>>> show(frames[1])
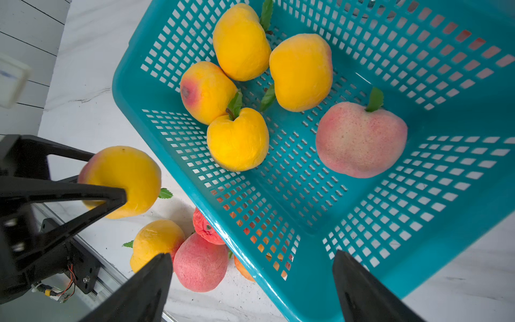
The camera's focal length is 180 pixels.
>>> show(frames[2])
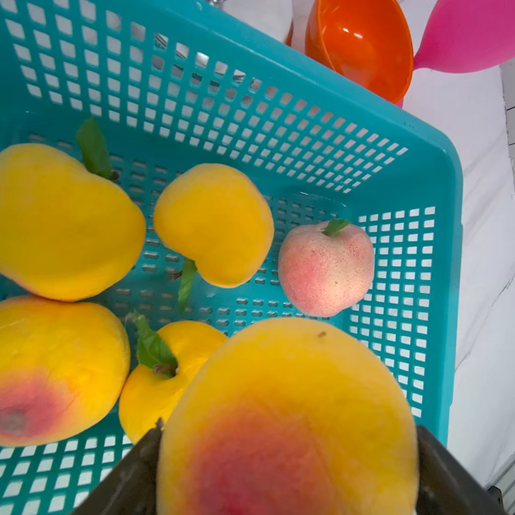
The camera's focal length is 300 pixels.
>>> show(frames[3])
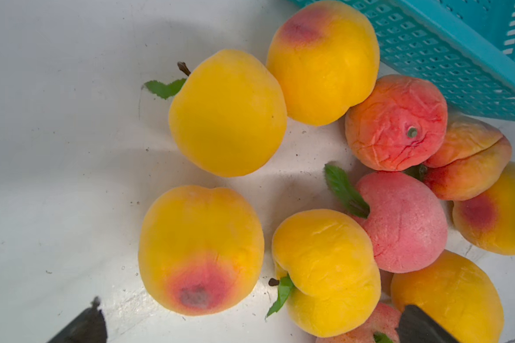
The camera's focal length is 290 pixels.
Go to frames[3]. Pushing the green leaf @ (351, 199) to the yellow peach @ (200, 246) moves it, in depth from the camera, closer
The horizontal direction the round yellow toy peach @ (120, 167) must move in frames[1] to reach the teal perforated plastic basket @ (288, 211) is right.
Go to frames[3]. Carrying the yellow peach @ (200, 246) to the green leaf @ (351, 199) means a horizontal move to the right in the frame.
